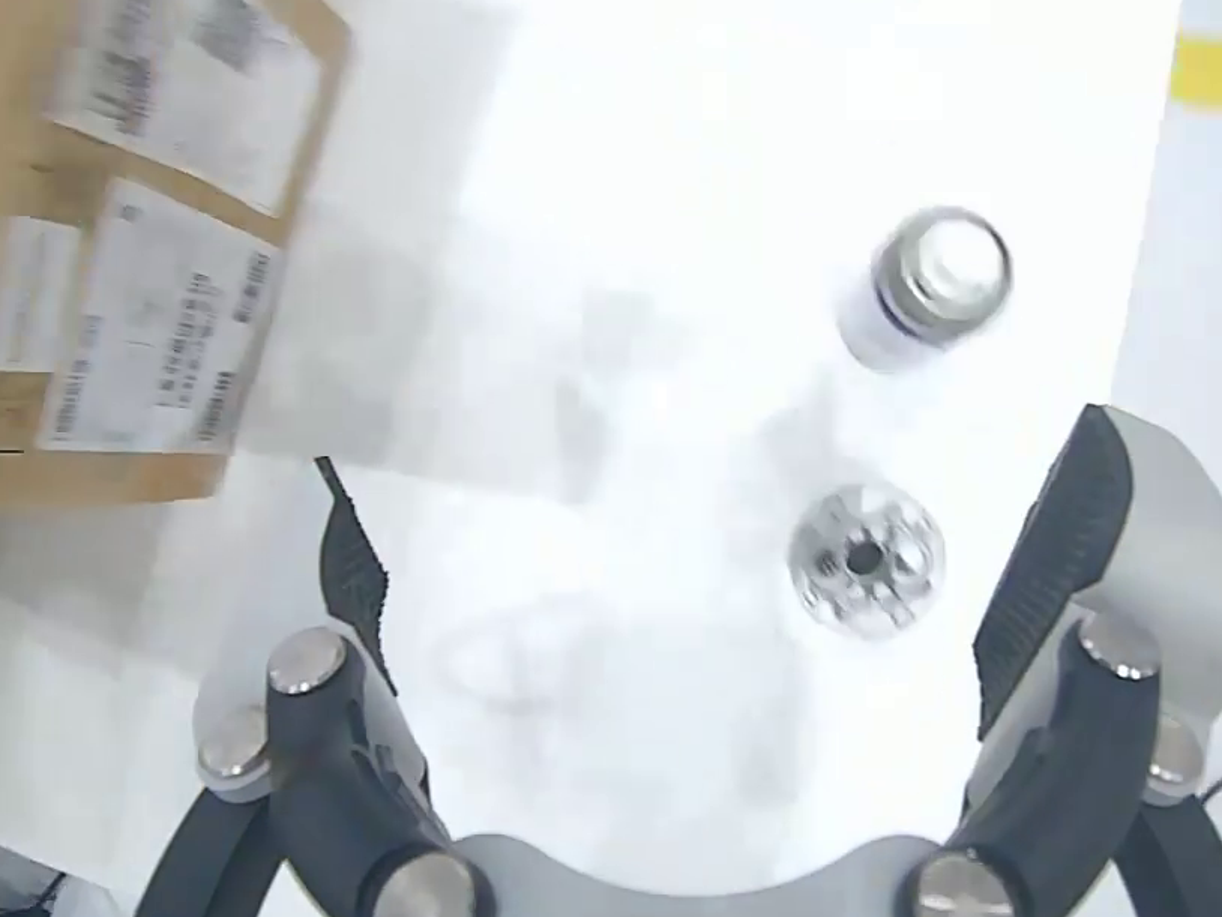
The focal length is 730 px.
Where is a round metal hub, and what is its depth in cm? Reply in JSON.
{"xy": [866, 551], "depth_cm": 27.4}
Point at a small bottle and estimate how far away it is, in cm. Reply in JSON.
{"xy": [940, 276], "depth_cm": 22.1}
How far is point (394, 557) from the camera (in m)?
0.33
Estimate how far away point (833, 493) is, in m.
0.33
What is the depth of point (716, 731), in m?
0.32
